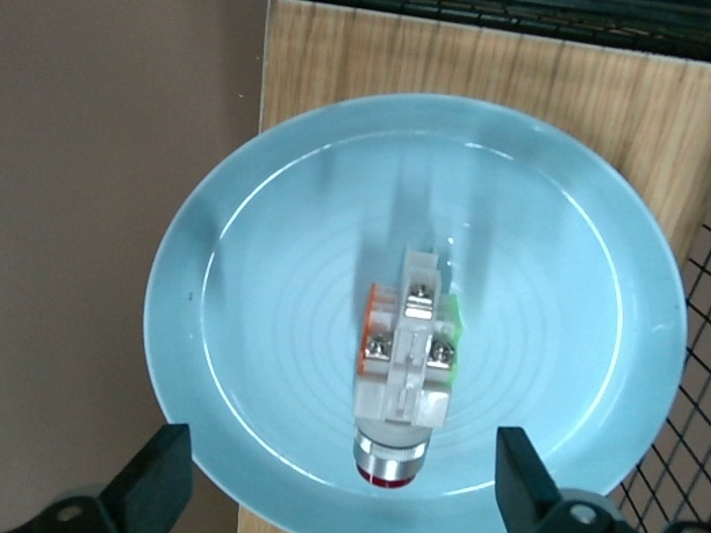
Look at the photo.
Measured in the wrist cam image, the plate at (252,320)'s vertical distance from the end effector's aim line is 35 mm up.
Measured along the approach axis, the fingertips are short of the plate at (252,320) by 38 mm.
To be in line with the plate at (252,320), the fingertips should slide 37 mm to the left.
